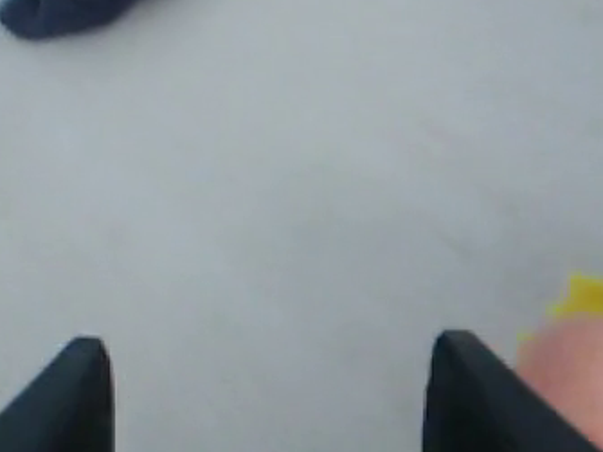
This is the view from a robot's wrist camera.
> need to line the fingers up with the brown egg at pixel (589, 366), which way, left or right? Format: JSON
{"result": "right"}
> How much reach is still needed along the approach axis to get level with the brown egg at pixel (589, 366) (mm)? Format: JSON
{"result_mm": 81}
